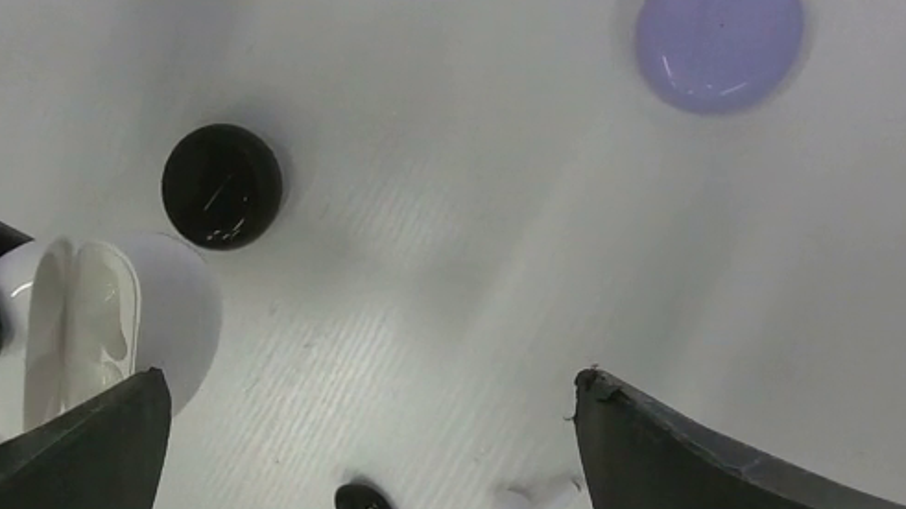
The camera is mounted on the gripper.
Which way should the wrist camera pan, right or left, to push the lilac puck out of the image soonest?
left
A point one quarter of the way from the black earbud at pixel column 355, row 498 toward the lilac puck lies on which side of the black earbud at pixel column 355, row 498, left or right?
right
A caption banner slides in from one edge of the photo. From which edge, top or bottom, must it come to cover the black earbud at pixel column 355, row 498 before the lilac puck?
bottom
